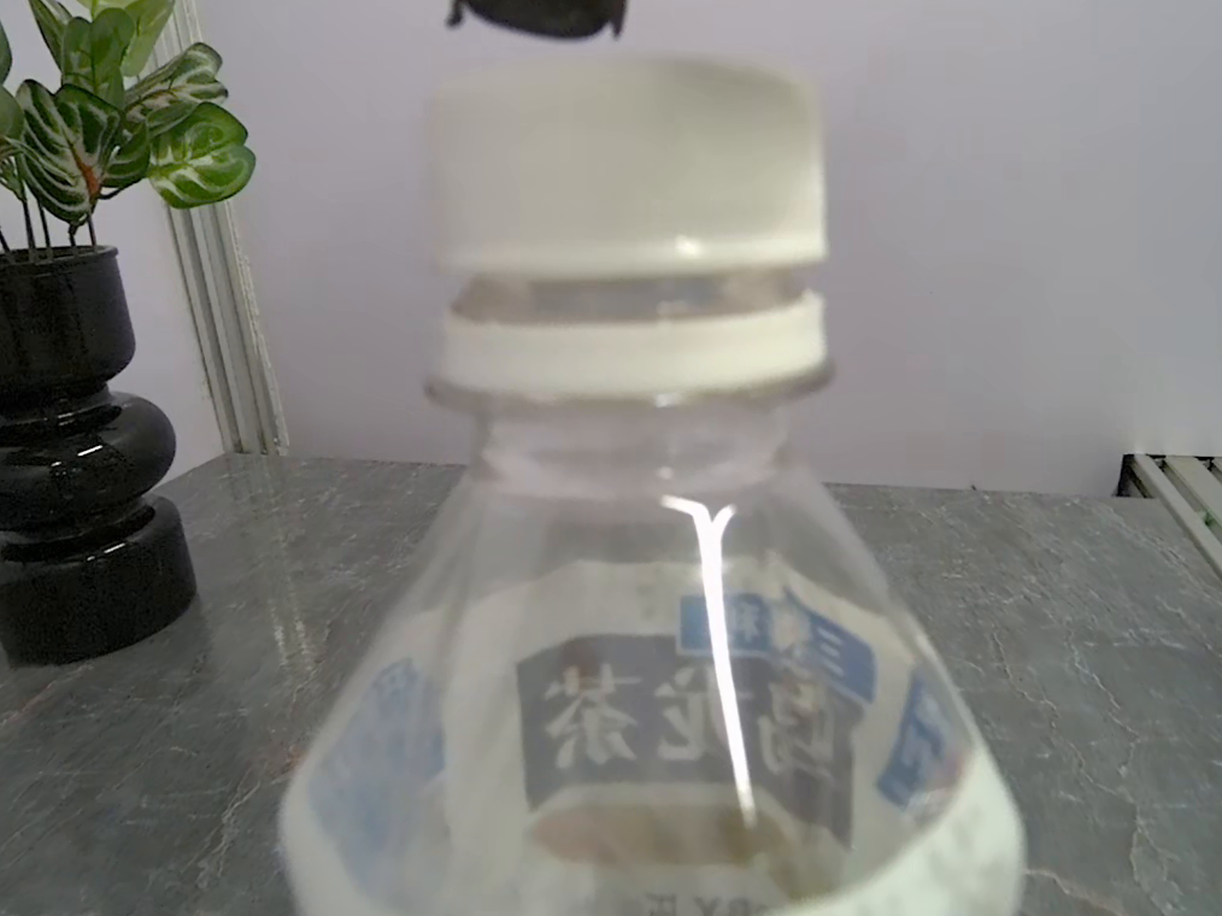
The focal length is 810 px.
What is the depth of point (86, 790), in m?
0.315
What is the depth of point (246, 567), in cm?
48.5
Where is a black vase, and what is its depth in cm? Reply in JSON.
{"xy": [13, 332], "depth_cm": 35.3}
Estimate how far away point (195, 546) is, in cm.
51.2
